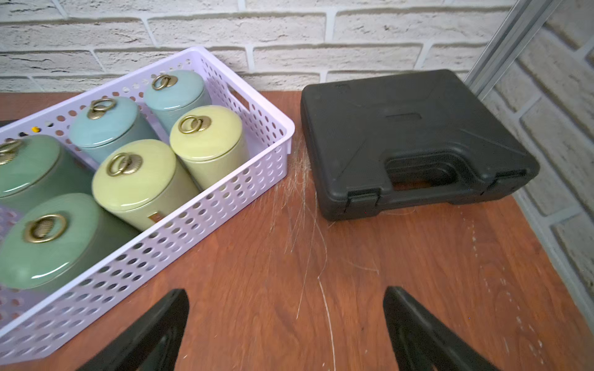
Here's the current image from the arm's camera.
> If the gripper swept sideways toward the teal tea canister at pixel (110, 124), which of its sides, left or right, would the gripper reach first, as seen from the camera?
right
> If the teal tea canister at pixel (110, 124) must end up exactly halfway across the photo, which way does it travel, right or left?
right
> Pulling the yellow-green canister at pixel (143, 184) to centre it in the picture: is the leading edge its left or right side?
right
